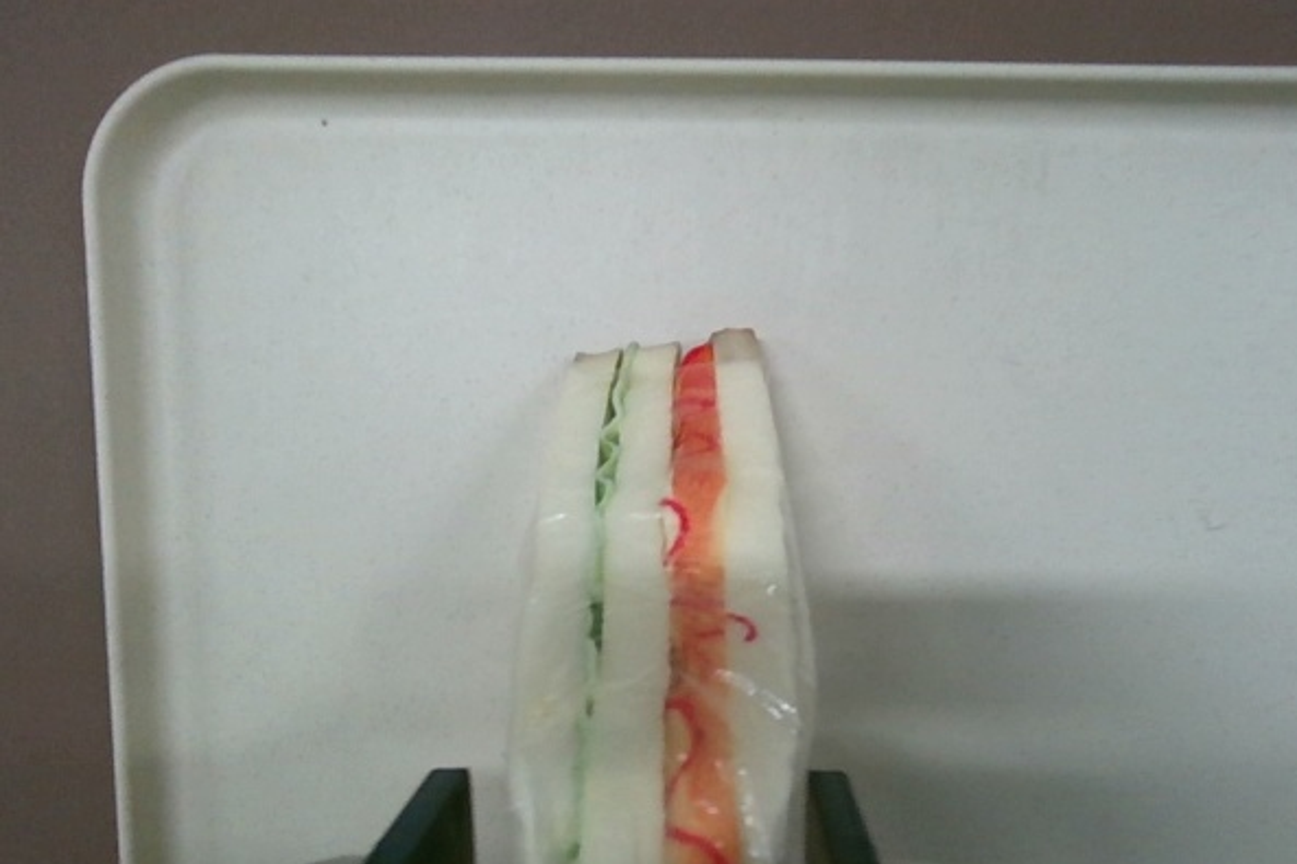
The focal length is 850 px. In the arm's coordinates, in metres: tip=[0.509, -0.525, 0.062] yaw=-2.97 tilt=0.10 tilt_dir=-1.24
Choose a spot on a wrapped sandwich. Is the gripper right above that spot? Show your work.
Wrapped sandwich: at (655, 674)
Going straight down, the gripper lands at: (642, 803)
Gap right in the image ≈ 0.004 m
Gap up in the image ≈ 0.030 m
Image right, in the arm's axes = (cos(yaw), sin(yaw)) = (cos(-2.97), sin(-2.97)) = (-0.985, -0.171)
Image up, in the arm's axes = (-sin(yaw), cos(yaw)) = (0.171, -0.985)
Move = gap right · image right + gap up · image up = 0.004 · (-0.985, -0.171) + 0.030 · (0.171, -0.985) = (0.001, -0.030) m
Target = tip + move = (0.509, -0.525) + (0.001, -0.030) = (0.510, -0.555) m
Length of the move = √(0.001² + (-0.030)²) = 0.030 m
Lined up (within 0.02 m)? 0.030 ≥ 0.02, so no
